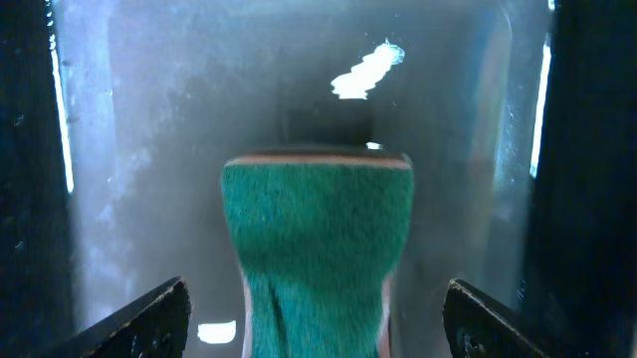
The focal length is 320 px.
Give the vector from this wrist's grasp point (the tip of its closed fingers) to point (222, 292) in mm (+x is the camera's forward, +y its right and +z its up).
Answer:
(32, -37, -11)

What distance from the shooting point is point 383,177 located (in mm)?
85

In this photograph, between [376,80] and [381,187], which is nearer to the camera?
[381,187]

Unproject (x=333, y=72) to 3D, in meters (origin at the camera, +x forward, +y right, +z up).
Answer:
(0.113, 0.006, 0.037)

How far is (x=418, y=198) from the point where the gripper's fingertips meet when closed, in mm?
52

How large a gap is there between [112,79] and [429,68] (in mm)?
113

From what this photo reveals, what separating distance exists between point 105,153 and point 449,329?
0.430ft

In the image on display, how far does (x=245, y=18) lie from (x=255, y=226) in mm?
72

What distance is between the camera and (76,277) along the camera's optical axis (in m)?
0.13

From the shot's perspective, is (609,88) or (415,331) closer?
(609,88)

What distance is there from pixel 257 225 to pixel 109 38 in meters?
0.09

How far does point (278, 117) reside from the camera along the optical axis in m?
0.12

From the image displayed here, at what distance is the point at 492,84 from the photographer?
111mm

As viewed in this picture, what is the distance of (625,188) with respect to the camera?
0.278ft

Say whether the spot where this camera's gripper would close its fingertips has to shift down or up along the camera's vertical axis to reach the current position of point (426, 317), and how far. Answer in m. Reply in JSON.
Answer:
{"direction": "down", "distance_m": 0.020}

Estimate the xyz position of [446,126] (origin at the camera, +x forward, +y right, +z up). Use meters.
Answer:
(0.114, 0.046, 0.018)

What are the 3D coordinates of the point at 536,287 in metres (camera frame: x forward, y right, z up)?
(0.115, 0.079, -0.039)

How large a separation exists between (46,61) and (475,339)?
159 millimetres

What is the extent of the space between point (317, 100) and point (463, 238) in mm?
74

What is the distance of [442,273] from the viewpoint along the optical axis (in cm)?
12.3

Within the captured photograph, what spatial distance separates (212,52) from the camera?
0.11 meters

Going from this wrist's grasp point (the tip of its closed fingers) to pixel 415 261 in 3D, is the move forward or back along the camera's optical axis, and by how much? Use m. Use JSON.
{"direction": "forward", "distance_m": 0.027}

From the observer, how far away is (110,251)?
12.6 centimetres

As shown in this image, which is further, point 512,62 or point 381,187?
point 512,62

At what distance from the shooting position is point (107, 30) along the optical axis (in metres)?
0.11
